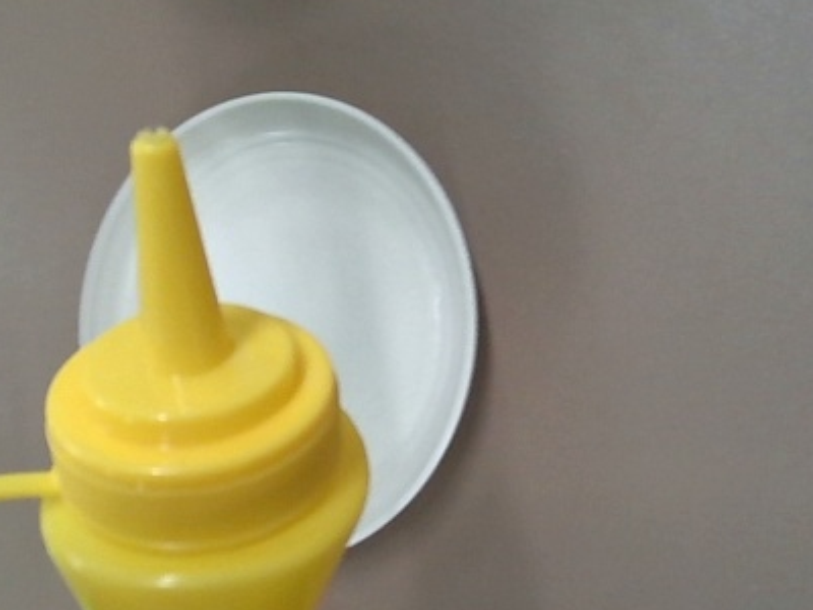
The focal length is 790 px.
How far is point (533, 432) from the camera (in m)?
0.304
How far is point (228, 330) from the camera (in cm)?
9.5
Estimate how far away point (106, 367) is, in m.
0.091
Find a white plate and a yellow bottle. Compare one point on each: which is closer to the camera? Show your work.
White plate: pixel (332, 230), depth ≈ 33.4 cm
Yellow bottle: pixel (206, 448), depth ≈ 8.5 cm
Compare the depths: 8.5 < 33.4
Closer to the camera: yellow bottle
